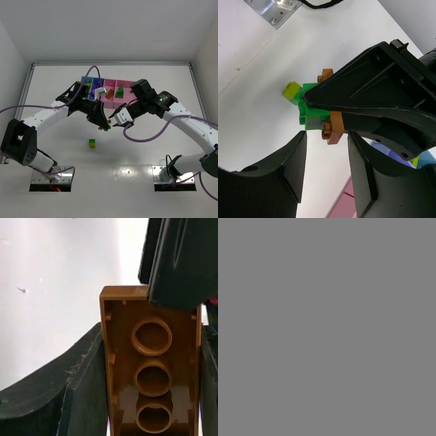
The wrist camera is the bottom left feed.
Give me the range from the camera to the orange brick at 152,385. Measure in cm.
13.5

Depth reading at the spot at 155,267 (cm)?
10.2

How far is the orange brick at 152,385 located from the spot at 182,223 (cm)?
6.2

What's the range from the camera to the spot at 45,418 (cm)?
7.4

